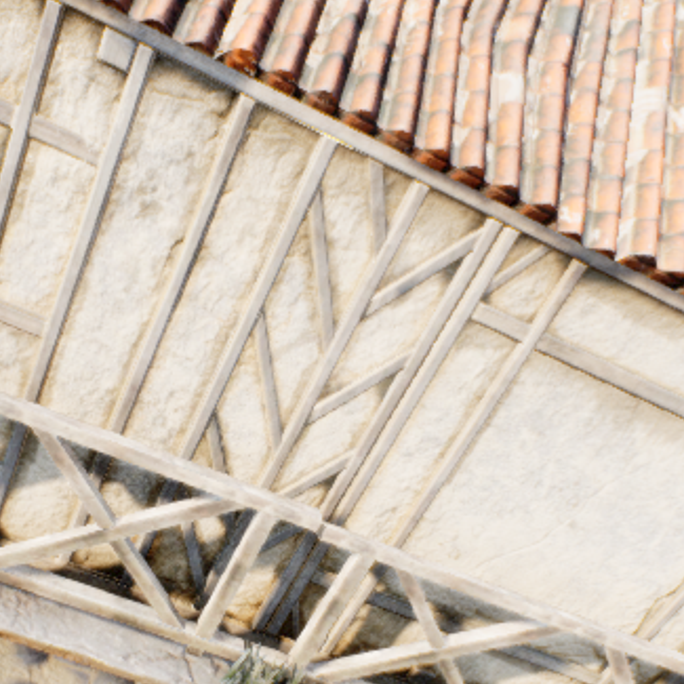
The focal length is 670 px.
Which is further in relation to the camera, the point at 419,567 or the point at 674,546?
the point at 674,546

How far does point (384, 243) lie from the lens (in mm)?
3460

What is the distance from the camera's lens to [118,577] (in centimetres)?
378

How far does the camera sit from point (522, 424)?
12.8 feet

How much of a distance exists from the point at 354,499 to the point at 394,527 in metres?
0.33

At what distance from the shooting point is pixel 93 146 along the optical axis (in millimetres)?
3112

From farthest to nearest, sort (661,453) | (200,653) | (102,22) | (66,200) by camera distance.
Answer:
(661,453), (200,653), (66,200), (102,22)

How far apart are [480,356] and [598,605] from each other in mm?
1907

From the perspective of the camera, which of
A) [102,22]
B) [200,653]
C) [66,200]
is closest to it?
[102,22]

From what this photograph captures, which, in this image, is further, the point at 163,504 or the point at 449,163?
the point at 163,504

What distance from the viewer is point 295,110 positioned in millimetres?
3213

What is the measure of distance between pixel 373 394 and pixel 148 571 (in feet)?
5.17

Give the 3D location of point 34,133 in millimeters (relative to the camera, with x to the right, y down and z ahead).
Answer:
(-1394, -929, 3052)

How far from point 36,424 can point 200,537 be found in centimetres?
123

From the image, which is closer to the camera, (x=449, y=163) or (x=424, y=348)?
(x=449, y=163)

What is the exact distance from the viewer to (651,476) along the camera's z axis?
413 centimetres

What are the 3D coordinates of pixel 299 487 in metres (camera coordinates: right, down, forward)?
(-0.24, 0.83, 3.77)

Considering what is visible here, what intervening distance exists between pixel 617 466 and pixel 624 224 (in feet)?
4.36

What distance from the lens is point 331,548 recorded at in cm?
395

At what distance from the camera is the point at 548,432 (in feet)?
12.9

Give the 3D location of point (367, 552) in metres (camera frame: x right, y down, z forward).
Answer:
(0.14, 1.15, 3.59)

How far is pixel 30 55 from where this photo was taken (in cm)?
300

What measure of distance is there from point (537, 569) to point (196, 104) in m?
3.24
